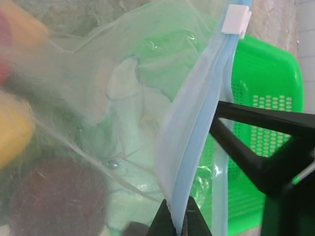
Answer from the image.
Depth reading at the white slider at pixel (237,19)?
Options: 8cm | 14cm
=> 14cm
